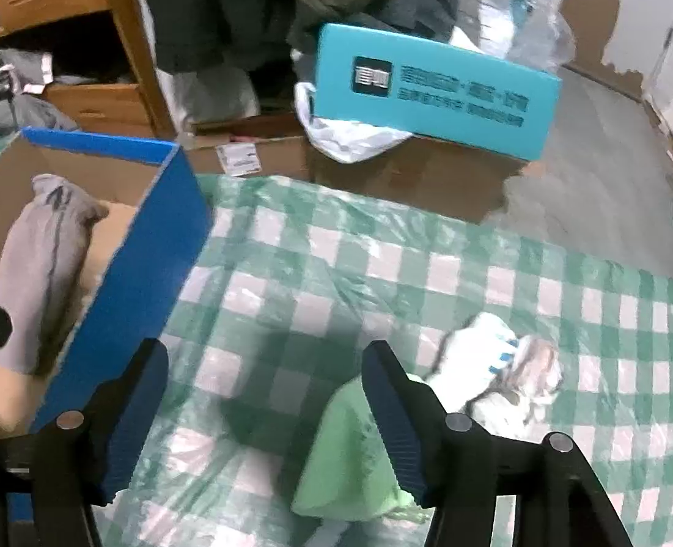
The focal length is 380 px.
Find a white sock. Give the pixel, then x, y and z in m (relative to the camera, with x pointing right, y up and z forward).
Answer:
(476, 351), at (0.109, -0.060, 0.273)

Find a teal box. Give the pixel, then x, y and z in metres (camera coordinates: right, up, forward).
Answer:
(431, 95), at (0.134, 0.229, 0.450)

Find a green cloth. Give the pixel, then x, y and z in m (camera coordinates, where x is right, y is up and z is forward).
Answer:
(340, 463), at (0.007, -0.118, 0.215)

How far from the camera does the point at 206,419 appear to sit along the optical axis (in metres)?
0.262

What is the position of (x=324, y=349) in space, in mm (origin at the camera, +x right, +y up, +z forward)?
(-9, -63, 306)

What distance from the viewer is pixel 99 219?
1.132ft

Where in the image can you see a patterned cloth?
(529, 370)

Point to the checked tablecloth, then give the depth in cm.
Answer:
(401,274), 33.9 cm

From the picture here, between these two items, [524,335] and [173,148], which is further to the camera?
[524,335]

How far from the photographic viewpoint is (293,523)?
241mm

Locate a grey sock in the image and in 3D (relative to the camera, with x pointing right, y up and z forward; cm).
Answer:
[41, 260], at (-28.1, 0.9, 28.2)

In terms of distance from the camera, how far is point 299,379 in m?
0.293

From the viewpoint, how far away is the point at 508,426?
0.828 feet

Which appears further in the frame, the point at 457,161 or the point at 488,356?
the point at 457,161

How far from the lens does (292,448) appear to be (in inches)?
10.57

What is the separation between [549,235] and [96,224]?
3.027ft

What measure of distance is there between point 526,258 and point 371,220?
162 mm

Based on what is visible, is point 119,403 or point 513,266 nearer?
point 119,403

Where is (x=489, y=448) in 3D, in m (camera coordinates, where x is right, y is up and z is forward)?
(0.035, -0.038, 0.072)

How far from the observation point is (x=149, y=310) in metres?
0.265

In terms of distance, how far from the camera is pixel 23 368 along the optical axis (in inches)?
9.66

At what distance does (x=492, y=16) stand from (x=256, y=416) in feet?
1.812

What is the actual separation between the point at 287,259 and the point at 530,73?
15.99 inches
